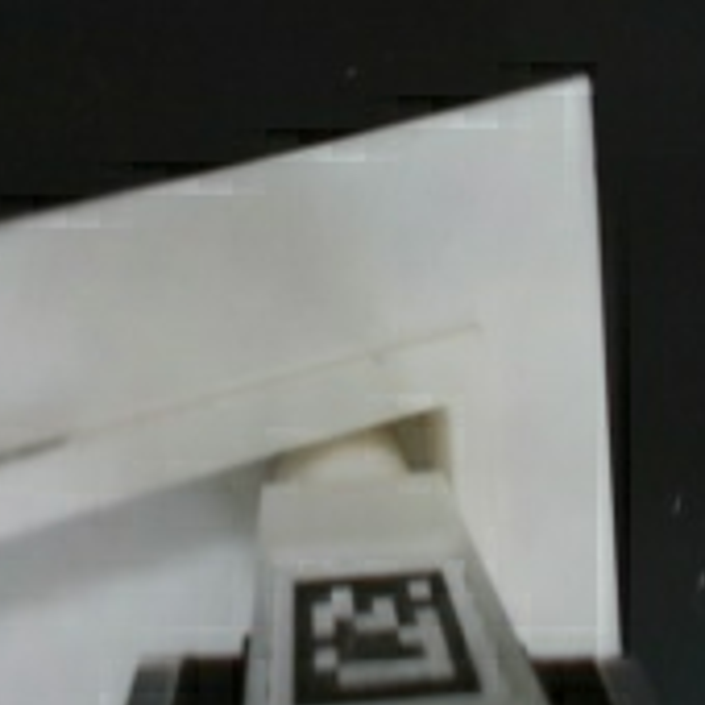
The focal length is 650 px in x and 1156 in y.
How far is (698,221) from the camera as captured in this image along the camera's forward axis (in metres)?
0.14

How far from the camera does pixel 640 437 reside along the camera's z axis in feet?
0.47

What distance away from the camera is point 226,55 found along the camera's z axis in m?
0.13

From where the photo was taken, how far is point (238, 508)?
0.450ft

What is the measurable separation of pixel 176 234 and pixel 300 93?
0.125ft

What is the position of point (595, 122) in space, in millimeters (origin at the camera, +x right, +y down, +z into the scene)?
(50, -27, 137)

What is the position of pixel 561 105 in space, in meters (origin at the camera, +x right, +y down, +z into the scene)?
(0.034, -0.023, 0.108)

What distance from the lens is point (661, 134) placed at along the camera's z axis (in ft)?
0.45

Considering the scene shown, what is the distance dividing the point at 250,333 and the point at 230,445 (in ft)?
0.04

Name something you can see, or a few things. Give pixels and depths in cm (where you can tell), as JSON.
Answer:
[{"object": "slab", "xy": [201, 313], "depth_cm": 10.7}, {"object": "tagged leg", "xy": [375, 611]}]

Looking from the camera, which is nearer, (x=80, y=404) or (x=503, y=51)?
(x=80, y=404)

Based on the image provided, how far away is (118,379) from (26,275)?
0.66 inches

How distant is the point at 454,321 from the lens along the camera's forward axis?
11.0 cm

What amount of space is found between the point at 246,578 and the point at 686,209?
103 mm

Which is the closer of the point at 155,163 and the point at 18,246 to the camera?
the point at 18,246

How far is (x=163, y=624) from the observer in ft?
0.45

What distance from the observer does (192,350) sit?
0.11 meters
